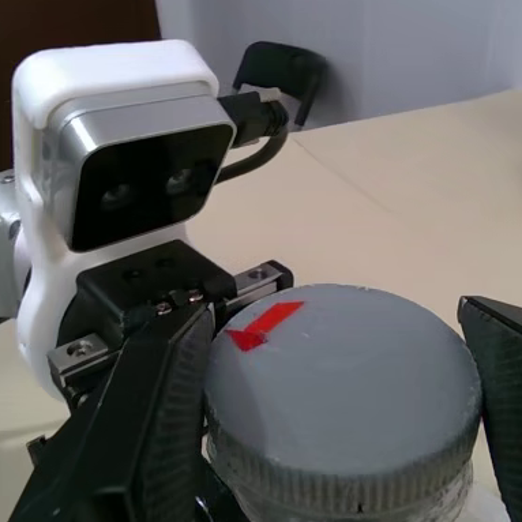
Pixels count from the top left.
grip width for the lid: 44 millimeters.
